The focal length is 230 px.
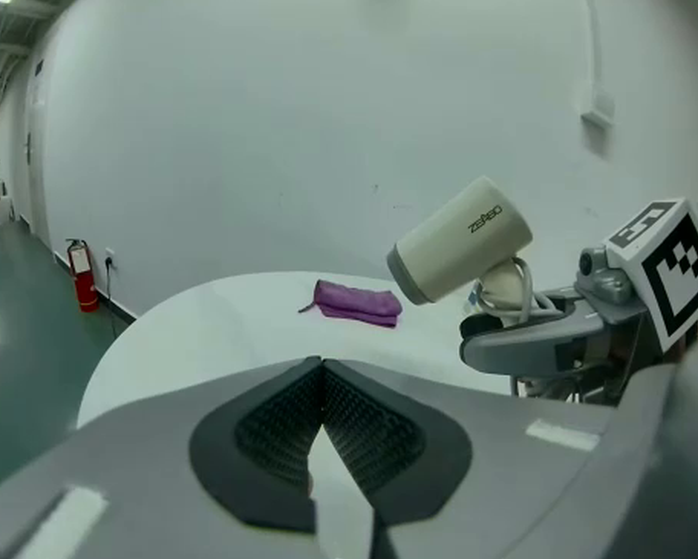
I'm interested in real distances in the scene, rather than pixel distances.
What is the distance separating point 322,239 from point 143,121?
0.868 metres

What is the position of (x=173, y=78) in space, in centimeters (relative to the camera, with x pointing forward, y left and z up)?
(47.9, 59.6, 68.4)

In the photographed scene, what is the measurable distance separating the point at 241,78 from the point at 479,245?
0.745m

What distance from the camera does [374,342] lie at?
1.266 ft

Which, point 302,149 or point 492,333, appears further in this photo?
point 302,149

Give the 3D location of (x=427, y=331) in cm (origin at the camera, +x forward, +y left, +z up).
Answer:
(44.6, -15.3, -10.2)

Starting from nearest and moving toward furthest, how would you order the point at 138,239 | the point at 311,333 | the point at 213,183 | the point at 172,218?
the point at 311,333, the point at 213,183, the point at 172,218, the point at 138,239

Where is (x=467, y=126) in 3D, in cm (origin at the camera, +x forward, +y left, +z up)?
(45.6, -29.5, 35.3)

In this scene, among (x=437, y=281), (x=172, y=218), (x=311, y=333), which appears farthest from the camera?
(x=172, y=218)

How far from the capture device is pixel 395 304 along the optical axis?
1.459ft

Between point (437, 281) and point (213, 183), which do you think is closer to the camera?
point (437, 281)

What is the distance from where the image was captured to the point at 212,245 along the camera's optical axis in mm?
702

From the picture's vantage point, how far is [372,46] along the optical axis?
0.403 metres

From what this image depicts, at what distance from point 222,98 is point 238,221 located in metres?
0.391

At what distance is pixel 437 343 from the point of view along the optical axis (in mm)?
419

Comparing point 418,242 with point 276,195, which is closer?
point 418,242

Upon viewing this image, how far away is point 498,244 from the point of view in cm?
16.9

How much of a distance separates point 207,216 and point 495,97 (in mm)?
902

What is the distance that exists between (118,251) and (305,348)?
1238mm

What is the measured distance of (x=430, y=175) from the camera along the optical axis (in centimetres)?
51.7

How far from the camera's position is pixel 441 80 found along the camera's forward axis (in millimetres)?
419

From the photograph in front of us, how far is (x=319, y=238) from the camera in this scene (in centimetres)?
62.7

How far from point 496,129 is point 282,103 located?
1.816 ft
